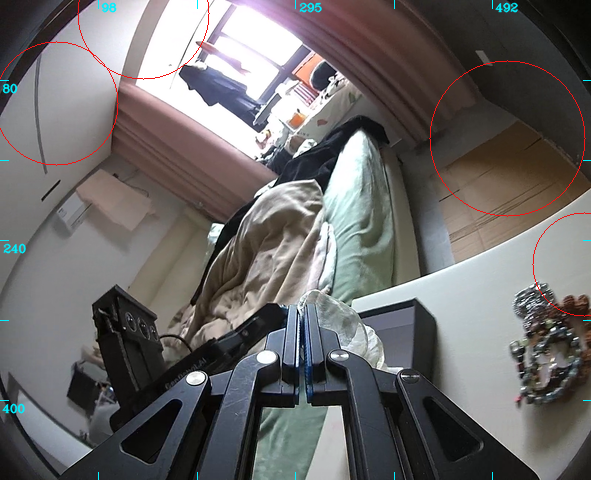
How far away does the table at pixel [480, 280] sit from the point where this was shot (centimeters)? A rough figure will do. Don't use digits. twenty centimetres
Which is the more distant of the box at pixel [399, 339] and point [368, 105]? point [368, 105]
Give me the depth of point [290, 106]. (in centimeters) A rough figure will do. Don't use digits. two hundred one centimetres
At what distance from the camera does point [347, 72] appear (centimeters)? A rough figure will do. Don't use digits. one hundred centimetres
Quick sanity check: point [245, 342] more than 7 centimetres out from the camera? yes
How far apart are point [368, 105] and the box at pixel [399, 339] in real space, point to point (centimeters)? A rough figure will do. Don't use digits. one hundred fifty centimetres
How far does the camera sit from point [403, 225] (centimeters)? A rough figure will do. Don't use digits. seventy-four centimetres
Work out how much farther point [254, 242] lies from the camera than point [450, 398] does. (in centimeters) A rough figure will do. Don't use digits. fifty-six centimetres
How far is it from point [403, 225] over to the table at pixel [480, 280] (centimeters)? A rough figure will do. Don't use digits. fifty-eight centimetres
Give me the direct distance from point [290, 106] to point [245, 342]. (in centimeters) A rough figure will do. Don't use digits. two hundred forty-five centimetres
